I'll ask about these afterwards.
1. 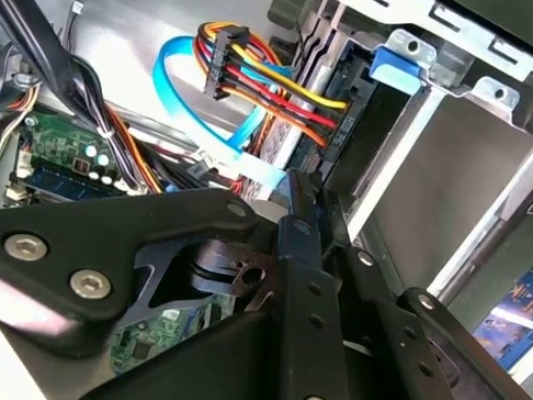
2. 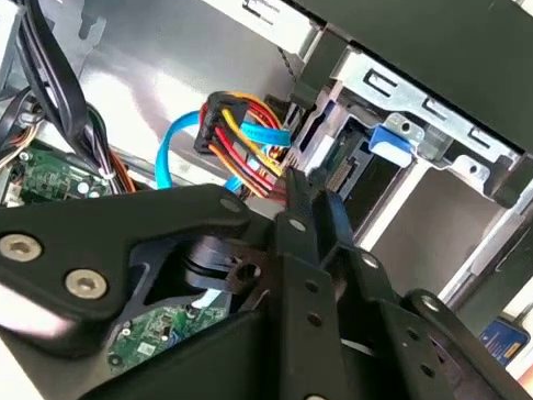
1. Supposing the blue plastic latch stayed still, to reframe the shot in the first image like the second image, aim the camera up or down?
Up
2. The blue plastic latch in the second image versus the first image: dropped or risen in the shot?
Dropped
